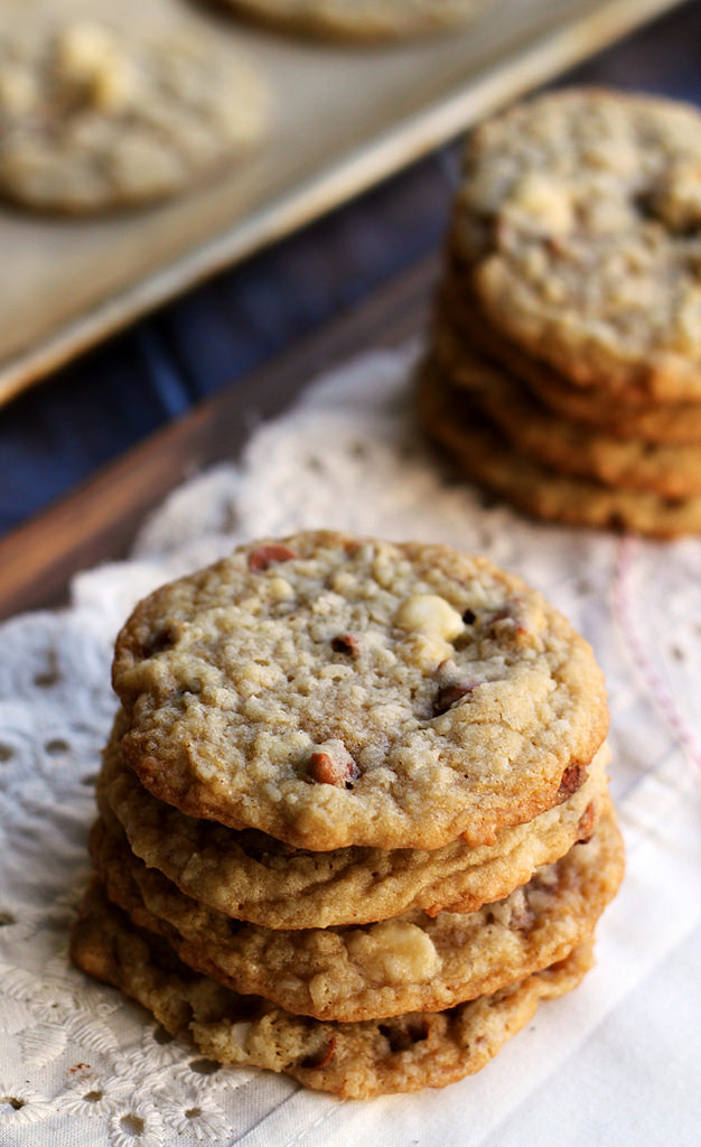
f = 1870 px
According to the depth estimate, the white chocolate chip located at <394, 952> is 27.7cm from the camera.
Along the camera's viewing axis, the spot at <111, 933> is 30.0cm out.
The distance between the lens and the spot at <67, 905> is 31.1cm.
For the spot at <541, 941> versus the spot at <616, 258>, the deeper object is the spot at <616, 258>.
